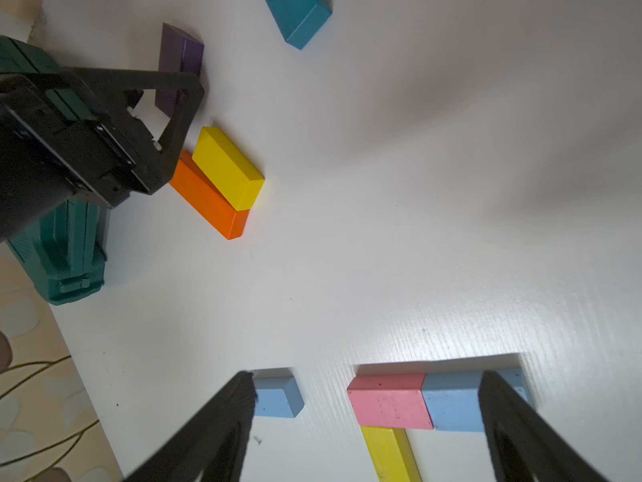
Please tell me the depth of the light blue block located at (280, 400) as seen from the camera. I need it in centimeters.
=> 23.5
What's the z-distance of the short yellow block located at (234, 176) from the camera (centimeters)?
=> 20.4
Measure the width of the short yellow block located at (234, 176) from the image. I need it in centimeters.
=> 3.3
